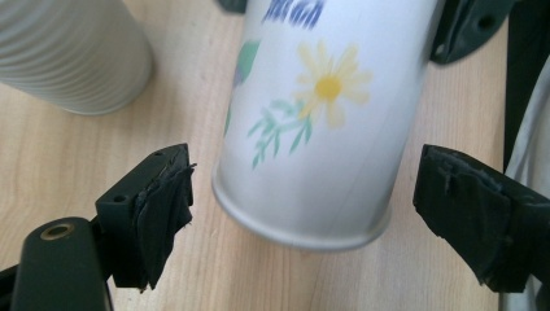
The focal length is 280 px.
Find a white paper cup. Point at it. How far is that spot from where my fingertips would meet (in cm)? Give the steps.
Where the fingertips would meet: at (298, 174), depth ≈ 11.4 cm
White paper cup: at (332, 57), depth ≈ 6.7 cm
Ahead = object depth − fingertip depth = 6.7 − 11.4 = -4.7 cm
Right of the fingertips ≈ 0.4 cm
Down from the fingertips ≈ -3.1 cm
Distance = √(ahead² + right² + down²) = √((-4.7)² + 0.4² + (-3.1)²) = 5.6 cm
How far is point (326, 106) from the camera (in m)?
0.070
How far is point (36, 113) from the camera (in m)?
0.175
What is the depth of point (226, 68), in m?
0.186
